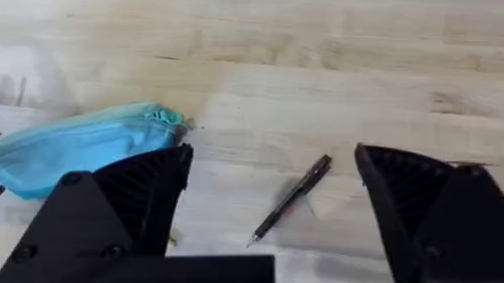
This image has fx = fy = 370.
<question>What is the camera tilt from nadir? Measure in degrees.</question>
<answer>15</answer>
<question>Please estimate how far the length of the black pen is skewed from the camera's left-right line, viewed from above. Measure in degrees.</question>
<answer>47</answer>
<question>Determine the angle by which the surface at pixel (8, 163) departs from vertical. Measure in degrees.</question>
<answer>35</answer>
